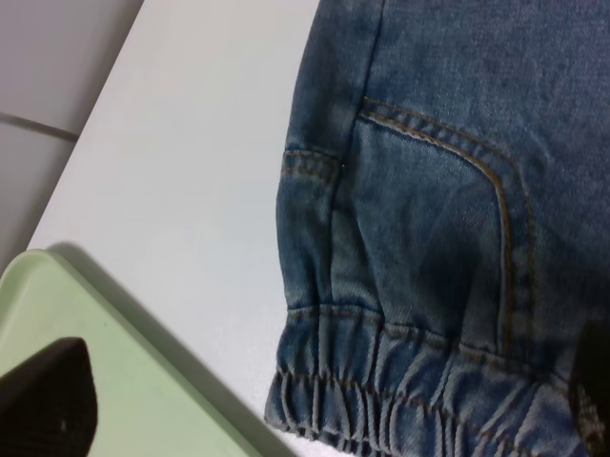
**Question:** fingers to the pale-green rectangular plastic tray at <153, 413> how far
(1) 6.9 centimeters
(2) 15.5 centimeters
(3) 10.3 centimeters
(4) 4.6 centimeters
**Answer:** (2)

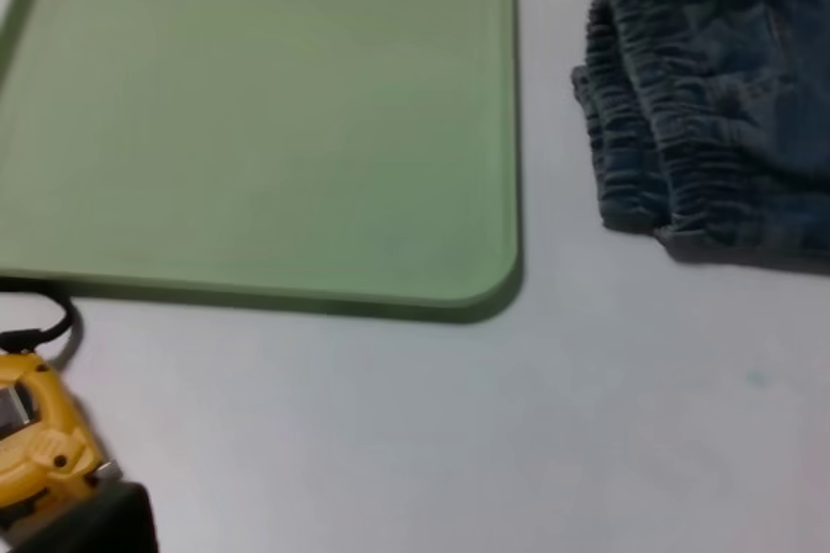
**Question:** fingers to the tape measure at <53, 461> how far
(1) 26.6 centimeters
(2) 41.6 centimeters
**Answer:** (1)

